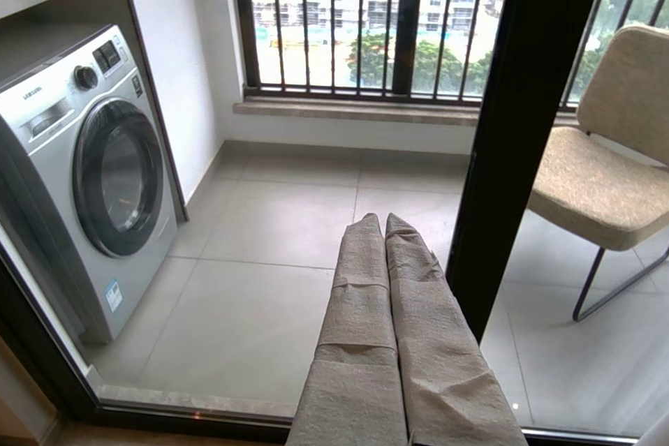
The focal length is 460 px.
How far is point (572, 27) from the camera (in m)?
0.492
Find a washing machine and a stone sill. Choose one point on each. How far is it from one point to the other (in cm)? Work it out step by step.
Washing machine: pixel (37, 86), depth: about 102.1 cm
Stone sill: pixel (282, 107), depth: about 209.1 cm
Gap in the image plane: about 52.0 cm
Depth gap = 209.1 - 102.1 = 107.0 cm
Total distance = sqrt(gap in the image plane^2 + depth gap^2) = sqrt(52.0^2 + 107.0^2) = 119.0 cm
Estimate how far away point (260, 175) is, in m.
2.082
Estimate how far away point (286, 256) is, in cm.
173.7
